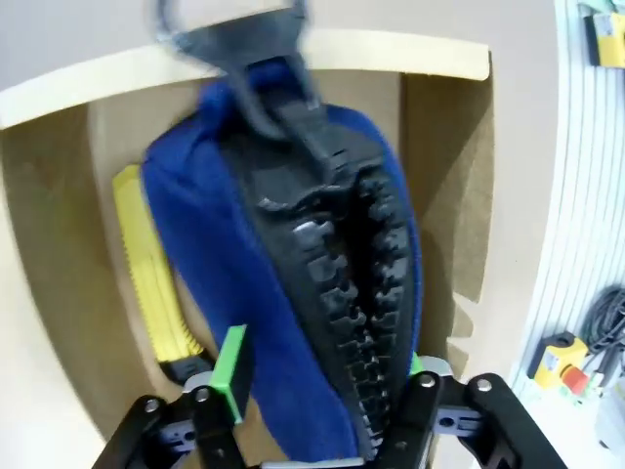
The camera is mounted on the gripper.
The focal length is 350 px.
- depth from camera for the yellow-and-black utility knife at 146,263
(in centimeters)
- 18.5 cm.
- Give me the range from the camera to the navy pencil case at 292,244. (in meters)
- 0.083 m.
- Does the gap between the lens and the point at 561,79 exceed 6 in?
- Yes.
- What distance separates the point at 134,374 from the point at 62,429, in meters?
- 0.068 m.
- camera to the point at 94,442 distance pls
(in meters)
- 0.133 m.
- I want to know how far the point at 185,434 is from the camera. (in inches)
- 3.6 in.
